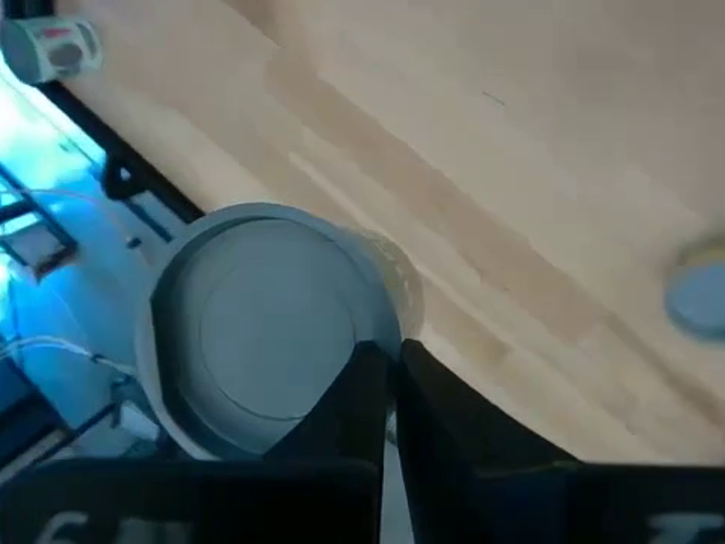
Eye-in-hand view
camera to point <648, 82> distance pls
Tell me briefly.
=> About 0.313 m.
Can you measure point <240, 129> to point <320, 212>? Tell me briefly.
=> My estimate is 0.123 m.
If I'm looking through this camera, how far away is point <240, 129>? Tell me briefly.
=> 0.508 m or so.
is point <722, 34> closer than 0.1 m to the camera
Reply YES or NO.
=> NO.
